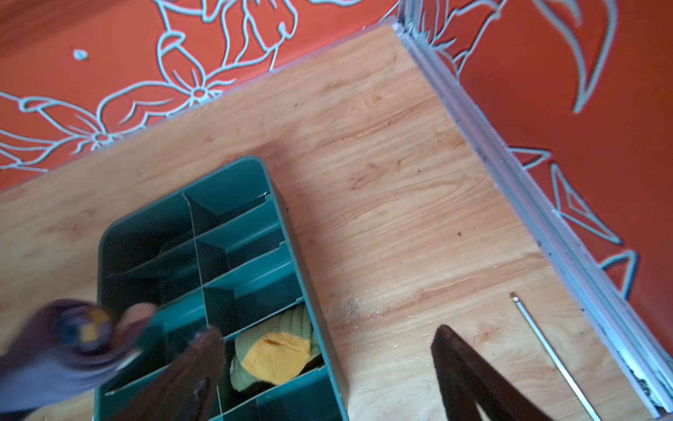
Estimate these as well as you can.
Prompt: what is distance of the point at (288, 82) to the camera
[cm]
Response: 45.9

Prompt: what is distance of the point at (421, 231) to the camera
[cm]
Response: 31.4

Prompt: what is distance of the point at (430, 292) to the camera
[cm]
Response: 28.7

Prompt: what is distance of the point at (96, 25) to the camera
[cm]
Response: 36.1

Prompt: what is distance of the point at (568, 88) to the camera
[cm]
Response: 26.6

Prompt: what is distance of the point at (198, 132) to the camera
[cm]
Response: 45.8

